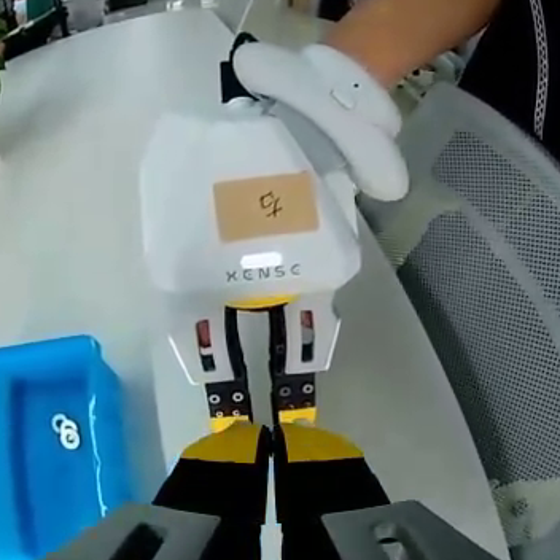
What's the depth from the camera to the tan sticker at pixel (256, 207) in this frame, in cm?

8.3

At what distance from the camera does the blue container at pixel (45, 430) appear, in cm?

19.4

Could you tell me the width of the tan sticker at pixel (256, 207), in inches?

0.6

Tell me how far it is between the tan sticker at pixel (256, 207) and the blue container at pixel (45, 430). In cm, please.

24.3

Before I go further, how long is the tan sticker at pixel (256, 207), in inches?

1.0

